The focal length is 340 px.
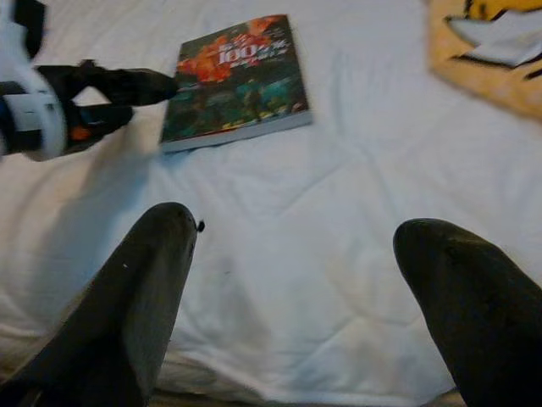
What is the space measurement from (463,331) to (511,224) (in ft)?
0.638

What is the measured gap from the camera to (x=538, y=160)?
0.793 ft

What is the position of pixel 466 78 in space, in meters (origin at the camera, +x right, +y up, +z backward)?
(0.164, 0.102, -0.287)

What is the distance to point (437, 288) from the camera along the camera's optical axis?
8.1 cm

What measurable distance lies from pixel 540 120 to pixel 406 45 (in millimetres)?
148

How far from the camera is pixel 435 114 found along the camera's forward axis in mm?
284

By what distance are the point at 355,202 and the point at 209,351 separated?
15.4 centimetres

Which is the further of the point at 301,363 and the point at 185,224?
the point at 301,363

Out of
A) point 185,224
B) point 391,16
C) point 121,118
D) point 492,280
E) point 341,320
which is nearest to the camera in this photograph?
point 492,280

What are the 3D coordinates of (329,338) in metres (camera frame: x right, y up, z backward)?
(0.040, -0.092, -0.229)

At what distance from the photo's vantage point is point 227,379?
0.254 m

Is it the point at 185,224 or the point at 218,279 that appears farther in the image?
the point at 218,279

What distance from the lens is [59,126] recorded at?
228 millimetres

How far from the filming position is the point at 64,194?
32.2cm

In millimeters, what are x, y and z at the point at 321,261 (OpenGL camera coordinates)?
(36, -43, -243)

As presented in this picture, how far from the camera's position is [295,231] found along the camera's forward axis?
10.06 inches

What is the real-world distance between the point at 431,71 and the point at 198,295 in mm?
282

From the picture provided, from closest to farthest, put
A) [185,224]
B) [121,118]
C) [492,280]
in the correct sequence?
[492,280] < [185,224] < [121,118]

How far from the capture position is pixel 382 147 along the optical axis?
0.277 meters

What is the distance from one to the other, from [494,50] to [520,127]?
0.232 feet

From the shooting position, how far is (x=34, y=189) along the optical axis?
1.098ft

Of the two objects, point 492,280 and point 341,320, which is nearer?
point 492,280

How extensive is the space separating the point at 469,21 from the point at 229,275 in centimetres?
33.5
